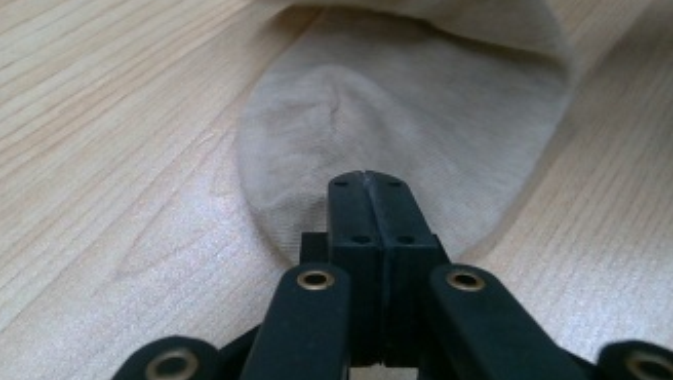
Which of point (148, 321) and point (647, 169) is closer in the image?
point (148, 321)

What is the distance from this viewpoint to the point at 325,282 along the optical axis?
6.9 centimetres

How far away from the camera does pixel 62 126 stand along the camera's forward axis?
0.425ft

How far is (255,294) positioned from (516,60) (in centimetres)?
10.4

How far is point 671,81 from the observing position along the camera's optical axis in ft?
0.48

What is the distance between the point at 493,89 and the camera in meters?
0.13

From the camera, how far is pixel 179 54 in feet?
0.47

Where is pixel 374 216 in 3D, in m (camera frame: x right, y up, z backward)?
(0.007, -0.005, -0.086)

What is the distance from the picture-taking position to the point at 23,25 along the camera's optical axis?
149 mm

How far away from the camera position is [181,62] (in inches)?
5.61

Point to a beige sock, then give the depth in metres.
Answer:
[419, 111], 0.122 metres

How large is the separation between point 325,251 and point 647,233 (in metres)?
0.09

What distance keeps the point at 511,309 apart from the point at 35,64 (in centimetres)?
15.6

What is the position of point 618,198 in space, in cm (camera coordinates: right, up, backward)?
(7.8, -0.2, -12.5)

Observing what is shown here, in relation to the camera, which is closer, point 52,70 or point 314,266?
point 314,266

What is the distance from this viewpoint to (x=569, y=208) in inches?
4.84

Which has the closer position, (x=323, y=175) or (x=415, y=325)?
(x=415, y=325)
